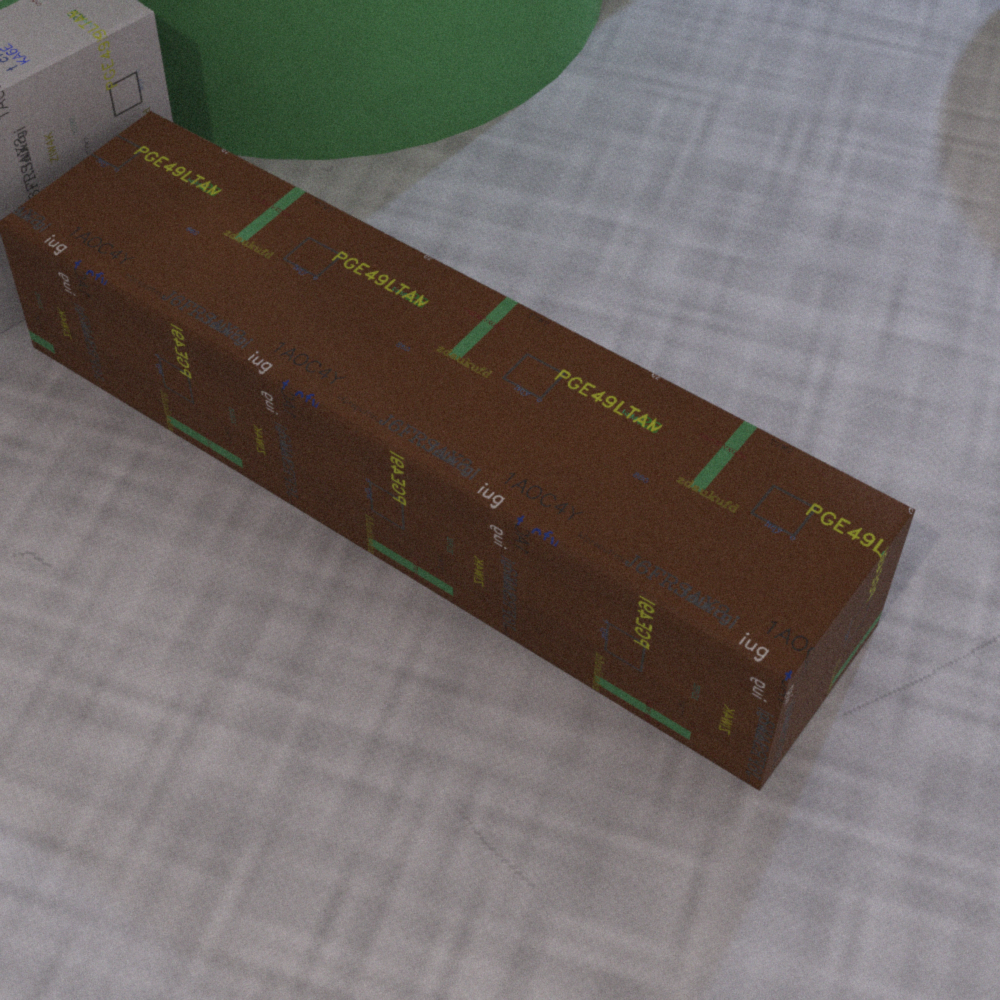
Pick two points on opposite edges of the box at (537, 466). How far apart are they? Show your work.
Physical size ≈ 19.9 cm
Edges: (61, 176), (852, 659)
Size in pixels = √((852 - 61)² + (659 - 176)²) = 927 px
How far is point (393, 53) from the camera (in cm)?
41.6
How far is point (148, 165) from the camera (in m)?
0.375
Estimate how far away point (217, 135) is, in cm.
43.4
